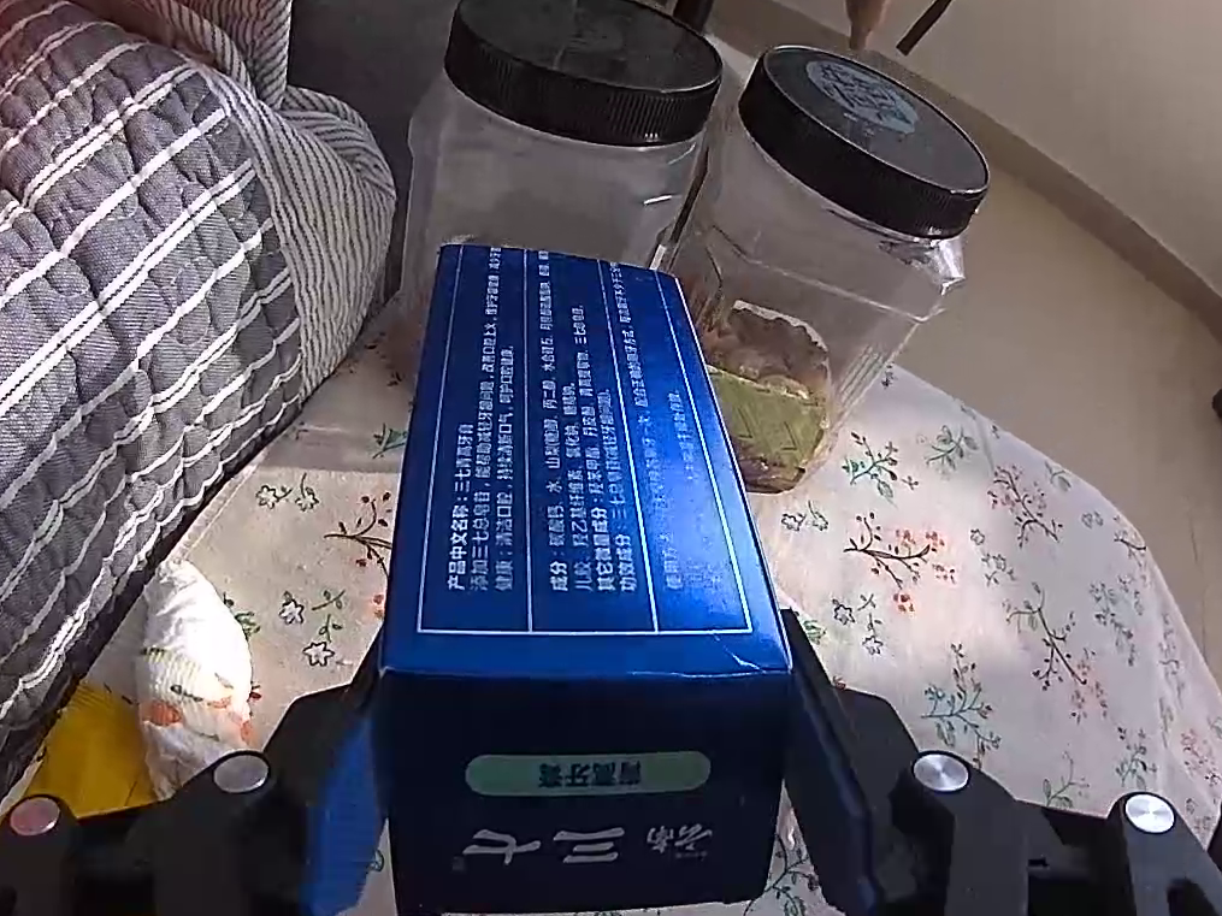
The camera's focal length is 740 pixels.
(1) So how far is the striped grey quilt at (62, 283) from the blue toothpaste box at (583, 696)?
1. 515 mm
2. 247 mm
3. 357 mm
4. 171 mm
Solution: 4. 171 mm
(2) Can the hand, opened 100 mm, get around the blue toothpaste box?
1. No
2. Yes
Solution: 2. Yes
